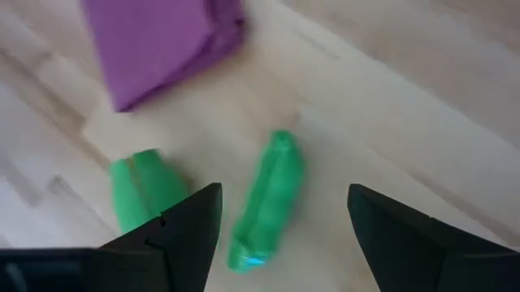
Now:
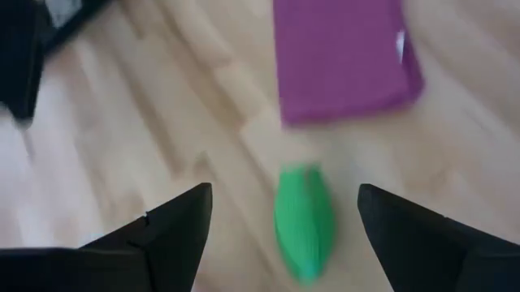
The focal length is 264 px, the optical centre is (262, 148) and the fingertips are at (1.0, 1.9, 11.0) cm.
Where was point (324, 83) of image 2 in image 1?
[143, 51]
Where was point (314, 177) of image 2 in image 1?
[142, 158]
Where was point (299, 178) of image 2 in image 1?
[124, 164]
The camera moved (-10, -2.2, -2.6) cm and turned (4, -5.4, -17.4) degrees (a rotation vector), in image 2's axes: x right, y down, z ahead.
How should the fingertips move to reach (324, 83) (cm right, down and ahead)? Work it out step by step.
In image 1: (143, 51)
Lens distortion: small
With the camera's turn undone = (143, 51) rotated by (-4, 5.4, 17.4) degrees = (203, 48)
Shift in x = 203 - 324 = -121 px
Pixels from centre = 203 - 262 = -59 px
Depth = (focal length · move right - pixels from centre · move ahead) / shift = (264 · (-10) - (-59) · (-2.6)) / (-121) = (-2640 - 153.4) / (-121) = -2793.4 / (-121) = 23.1 cm
Right of the camera = (x - centre x) · depth / focal length = (324 - 262) · 23.1 / 264 = 5.4 cm
Down from the camera = (y - centre y) · depth / focal length = (83 - 148) · 23.1 / 264 = -5.7 cm
From the fingertips = (right, down, depth) - fingertips = (5.4, -5.7, 23.1) - (1.0, 1.9, 11.0) = (4.4, -7.6, 12.1) cm
Between the fingers? no
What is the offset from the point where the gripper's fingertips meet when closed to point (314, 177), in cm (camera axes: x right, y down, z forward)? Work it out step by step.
In image 1: (142, 158)
Lens distortion: small
With the camera's turn undone = (142, 158) rotated by (-4, 5.4, 17.4) degrees = (170, 144)
Shift in x = 170 - 314 = -144 px
Pixels from centre = 170 - 262 = -92 px
Depth = (focal length · move right - pixels from centre · move ahead) / shift = (264 · (-10) - (-92) · (-2.6)) / (-144) = (-2640 - 239.2) / (-144) = -2879.2 / (-144) = 20.0 cm
Right of the camera = (x - centre x) · depth / focal length = (314 - 262) · 20.0 / 264 = 3.9 cm
Down from the camera = (y - centre y) · depth / focal length = (177 - 148) · 20.0 / 264 = 2.2 cm
From the fingertips = (right, down, depth) - fingertips = (3.9, 2.2, 20.0) - (1.0, 1.9, 11.0) = (2.9, 0.3, 9.0) cm
Between the fingers? no
